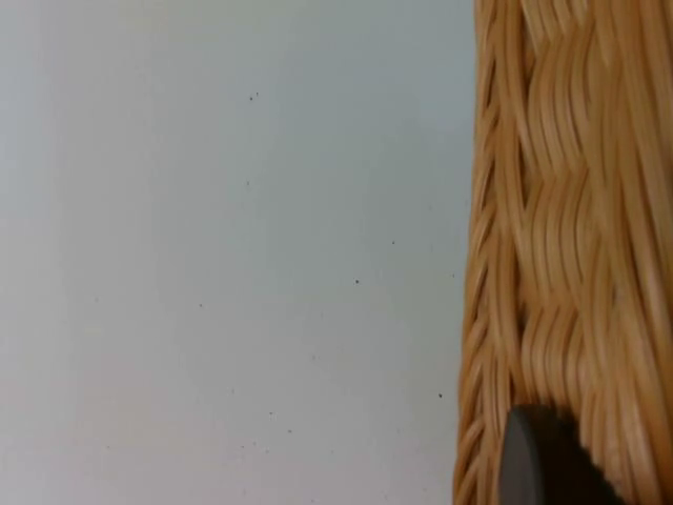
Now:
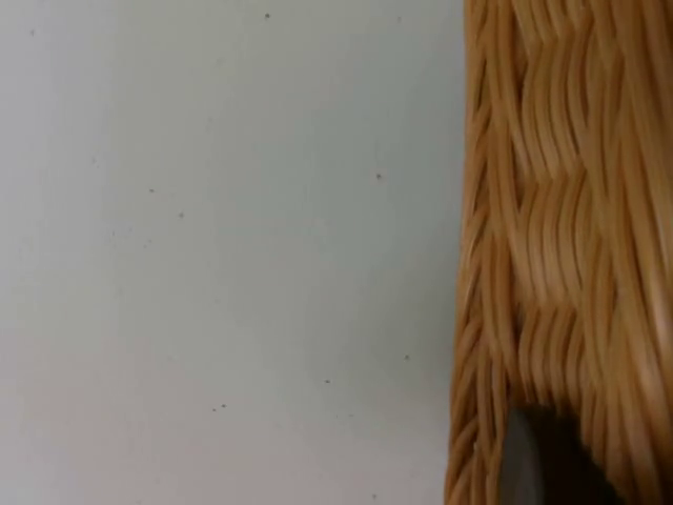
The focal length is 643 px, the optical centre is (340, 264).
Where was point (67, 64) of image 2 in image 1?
[221, 323]
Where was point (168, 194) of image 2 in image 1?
[282, 411]
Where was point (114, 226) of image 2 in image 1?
[243, 437]
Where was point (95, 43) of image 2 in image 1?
[239, 308]
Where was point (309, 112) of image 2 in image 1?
[386, 347]
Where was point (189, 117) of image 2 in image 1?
[300, 354]
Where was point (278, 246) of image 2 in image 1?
[362, 452]
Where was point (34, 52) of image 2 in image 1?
[200, 316]
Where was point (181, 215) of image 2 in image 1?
[291, 427]
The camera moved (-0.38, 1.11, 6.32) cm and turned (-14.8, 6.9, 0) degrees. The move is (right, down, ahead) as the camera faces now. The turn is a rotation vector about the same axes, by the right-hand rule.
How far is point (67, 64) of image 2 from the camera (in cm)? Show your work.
Match in image 1: (221, 323)
Lens distortion: small
With the camera's turn undone = (221, 323) rotated by (14.8, -6.9, 0) degrees = (137, 155)
Disparity in y = 155 - 64 = 91 px
Pixels from centre = 155 - 264 = -109 px
Depth = (focal length * move down - pixels from centre * move ahead) / disparity = (643 * 1.11 - (-109) * 6.32) / 91 = (713.73 - (-688.88)) / 91 = 1402.61 / 91 = 15.4 cm
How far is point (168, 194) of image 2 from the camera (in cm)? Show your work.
Match in image 1: (282, 411)
Lens distortion: small
With the camera's turn undone = (282, 411) rotated by (14.8, -6.9, 0) degrees = (205, 243)
Disparity in y = 243 - 194 = 49 px
Pixels from centre = 243 - 264 = -21 px
Depth = (focal length * move down - pixels from centre * move ahead) / disparity = (643 * 1.11 - (-21) * 6.32) / 49 = (713.73 - (-132.72)) / 49 = 846.45 / 49 = 17.3 cm
